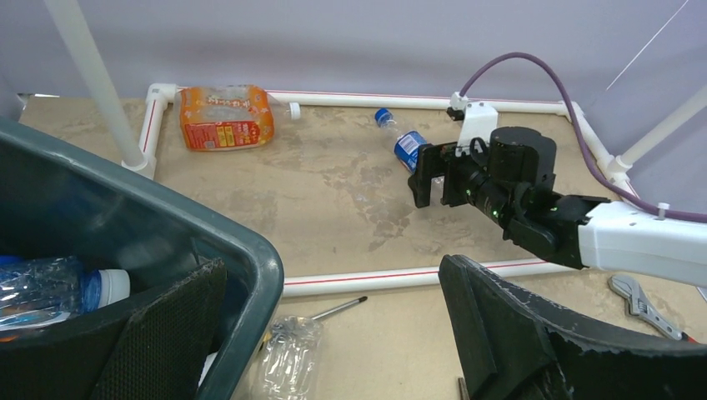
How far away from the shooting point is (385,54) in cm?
67.0

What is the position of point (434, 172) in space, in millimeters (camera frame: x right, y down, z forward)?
(111, -42, 522)

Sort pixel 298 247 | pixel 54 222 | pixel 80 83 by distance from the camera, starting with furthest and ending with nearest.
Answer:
pixel 80 83, pixel 298 247, pixel 54 222

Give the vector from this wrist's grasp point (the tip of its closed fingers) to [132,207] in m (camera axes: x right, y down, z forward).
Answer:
(-0.096, -0.022, 0.016)

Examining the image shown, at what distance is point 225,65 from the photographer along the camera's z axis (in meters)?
0.629

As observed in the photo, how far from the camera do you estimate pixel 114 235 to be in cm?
19.7

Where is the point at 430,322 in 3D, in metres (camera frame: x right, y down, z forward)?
(0.102, 0.170, 0.505)

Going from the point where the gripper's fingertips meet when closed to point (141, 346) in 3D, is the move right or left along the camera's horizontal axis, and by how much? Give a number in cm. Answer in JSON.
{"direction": "left", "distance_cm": 4.4}

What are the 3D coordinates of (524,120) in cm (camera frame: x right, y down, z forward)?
(37.5, -18.3, 80.5)

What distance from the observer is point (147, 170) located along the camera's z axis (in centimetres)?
52.0

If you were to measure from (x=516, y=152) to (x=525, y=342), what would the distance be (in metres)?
0.345

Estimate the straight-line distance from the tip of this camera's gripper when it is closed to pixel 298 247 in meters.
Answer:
0.395

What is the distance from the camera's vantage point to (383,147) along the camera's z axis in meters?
0.679

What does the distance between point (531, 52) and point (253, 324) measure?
787 mm

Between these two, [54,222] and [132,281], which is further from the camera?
[132,281]

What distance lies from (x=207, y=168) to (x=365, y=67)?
34.5cm

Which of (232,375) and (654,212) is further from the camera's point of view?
(654,212)

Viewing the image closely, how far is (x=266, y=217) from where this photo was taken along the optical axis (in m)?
0.550

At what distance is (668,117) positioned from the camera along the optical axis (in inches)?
24.38

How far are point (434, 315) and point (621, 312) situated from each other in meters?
0.317

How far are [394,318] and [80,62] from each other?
0.477 meters

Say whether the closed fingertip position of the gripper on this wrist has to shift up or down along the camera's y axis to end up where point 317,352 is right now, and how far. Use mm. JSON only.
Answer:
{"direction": "down", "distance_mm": 151}

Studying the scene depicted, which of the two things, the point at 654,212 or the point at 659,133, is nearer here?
the point at 654,212

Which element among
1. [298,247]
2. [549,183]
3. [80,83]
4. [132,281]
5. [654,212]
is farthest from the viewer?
[80,83]

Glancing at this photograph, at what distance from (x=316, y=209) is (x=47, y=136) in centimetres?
42.0

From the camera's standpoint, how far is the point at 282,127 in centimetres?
65.9

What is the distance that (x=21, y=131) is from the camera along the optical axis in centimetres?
16.3
